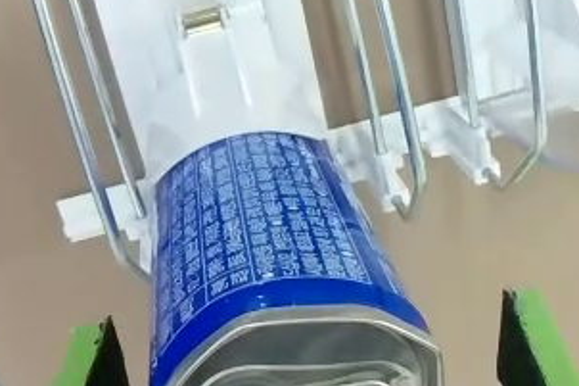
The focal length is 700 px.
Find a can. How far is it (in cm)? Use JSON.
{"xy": [296, 369], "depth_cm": 10.7}
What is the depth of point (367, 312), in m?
0.11
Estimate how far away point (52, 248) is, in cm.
24.8
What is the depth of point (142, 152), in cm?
23.6
